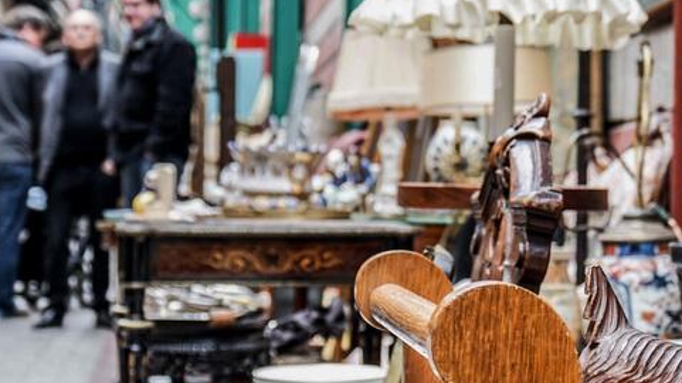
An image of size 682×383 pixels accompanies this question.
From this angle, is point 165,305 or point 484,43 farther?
point 165,305

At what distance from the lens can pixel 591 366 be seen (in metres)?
1.10

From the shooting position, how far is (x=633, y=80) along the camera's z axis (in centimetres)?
448

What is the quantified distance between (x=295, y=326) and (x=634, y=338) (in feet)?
12.4

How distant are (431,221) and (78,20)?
410 centimetres

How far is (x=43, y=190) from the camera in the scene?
28.2 feet

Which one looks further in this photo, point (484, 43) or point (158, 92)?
point (158, 92)

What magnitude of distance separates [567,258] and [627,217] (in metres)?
0.31

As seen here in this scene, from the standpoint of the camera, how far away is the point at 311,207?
4.44m

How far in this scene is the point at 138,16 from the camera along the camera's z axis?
7424mm

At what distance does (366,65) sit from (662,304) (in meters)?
2.32

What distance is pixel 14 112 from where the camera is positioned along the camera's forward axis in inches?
345

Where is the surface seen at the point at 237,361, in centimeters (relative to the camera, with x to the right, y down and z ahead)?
(-27, 45, 395)

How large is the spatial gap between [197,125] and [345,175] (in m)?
1.80

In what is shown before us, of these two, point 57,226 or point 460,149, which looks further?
point 57,226

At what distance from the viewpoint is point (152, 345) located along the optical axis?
395cm

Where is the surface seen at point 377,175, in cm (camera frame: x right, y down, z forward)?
(14, -6, 573)

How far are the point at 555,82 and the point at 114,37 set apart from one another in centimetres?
4401

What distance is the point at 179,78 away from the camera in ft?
23.9

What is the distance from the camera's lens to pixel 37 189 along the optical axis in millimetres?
9786

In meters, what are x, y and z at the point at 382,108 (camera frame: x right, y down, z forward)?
(0.13, -0.27, 4.76)

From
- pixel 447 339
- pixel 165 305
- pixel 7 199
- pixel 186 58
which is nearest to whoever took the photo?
pixel 447 339

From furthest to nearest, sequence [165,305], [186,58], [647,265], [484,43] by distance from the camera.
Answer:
[186,58] > [165,305] > [484,43] > [647,265]
